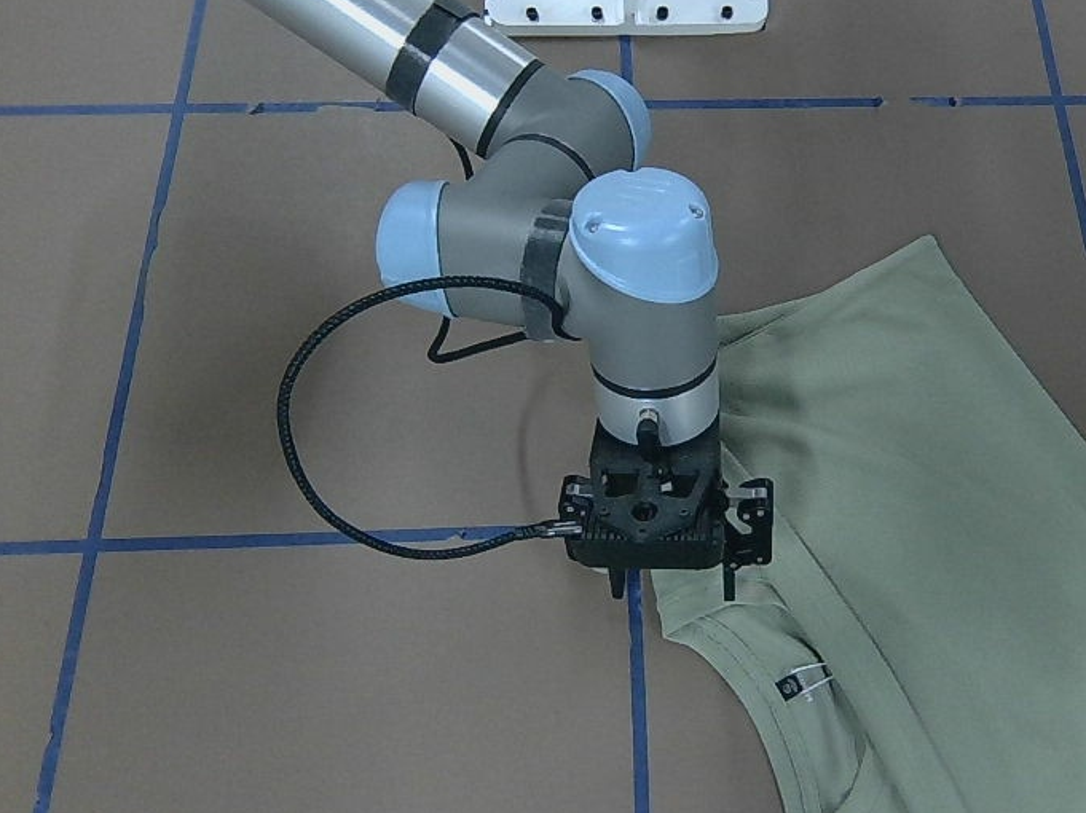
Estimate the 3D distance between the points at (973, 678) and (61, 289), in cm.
77.8
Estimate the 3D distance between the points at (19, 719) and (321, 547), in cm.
22.4
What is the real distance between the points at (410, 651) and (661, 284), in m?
0.38
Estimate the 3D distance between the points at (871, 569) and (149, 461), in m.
0.56
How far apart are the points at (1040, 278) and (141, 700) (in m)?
0.77
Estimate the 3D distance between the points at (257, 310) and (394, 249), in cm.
33.4
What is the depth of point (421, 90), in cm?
69.5
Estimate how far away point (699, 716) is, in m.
0.78
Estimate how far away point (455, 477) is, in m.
0.84
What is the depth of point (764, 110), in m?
1.01
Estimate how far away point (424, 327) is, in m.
0.90
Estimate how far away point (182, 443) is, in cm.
84.7
